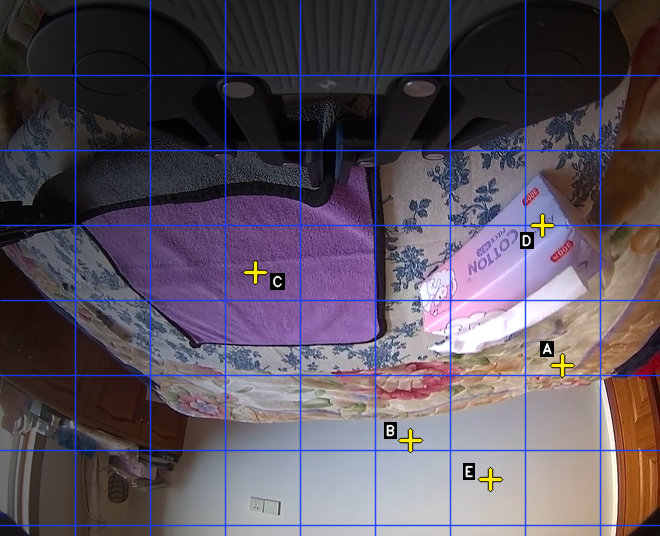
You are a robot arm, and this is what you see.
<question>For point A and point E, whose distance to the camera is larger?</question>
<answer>point E</answer>
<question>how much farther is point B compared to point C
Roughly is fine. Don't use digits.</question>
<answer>one hundred one centimetres</answer>
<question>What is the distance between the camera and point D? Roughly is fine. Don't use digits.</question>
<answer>sixteen centimetres</answer>
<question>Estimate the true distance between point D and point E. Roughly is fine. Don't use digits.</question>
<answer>one hundred fifty-six centimetres</answer>
